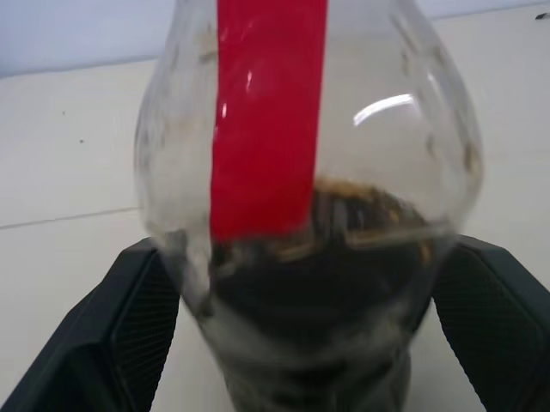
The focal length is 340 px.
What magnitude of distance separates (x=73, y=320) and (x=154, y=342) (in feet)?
0.056

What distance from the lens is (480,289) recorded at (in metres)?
0.071

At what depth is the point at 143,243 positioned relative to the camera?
0.265 feet

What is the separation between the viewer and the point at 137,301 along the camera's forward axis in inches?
2.61

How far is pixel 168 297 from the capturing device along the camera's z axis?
0.078 metres

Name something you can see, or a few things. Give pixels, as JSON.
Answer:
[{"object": "drink", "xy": [326, 275]}]

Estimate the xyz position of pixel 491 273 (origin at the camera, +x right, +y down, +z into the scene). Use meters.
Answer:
(0.045, 0.013, 0.070)

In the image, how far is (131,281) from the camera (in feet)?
0.221

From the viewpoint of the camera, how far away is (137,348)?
0.065m

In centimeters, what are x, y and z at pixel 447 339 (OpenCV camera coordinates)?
(4.4, 3.3, 8.4)

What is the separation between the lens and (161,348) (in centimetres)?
7.5

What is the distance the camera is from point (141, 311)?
0.220 feet

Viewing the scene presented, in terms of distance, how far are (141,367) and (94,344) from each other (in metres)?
0.013
